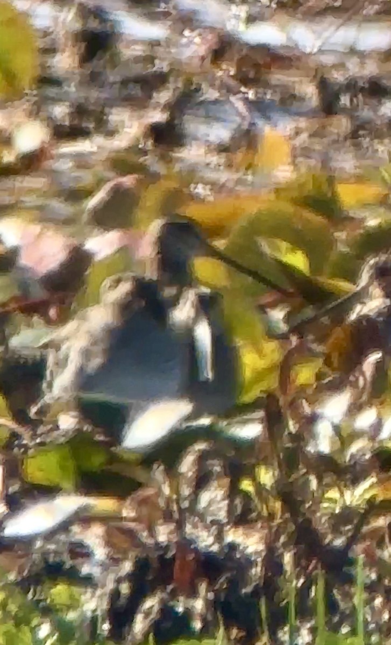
Width of the green leaf at pixel (284, 230) greater than 1.9 inches? (Y/N) -> Y
Quick one: depth of the green leaf at pixel (284, 230), in inches? No need to be exact. Write numbers in words. -> thirty-three inches
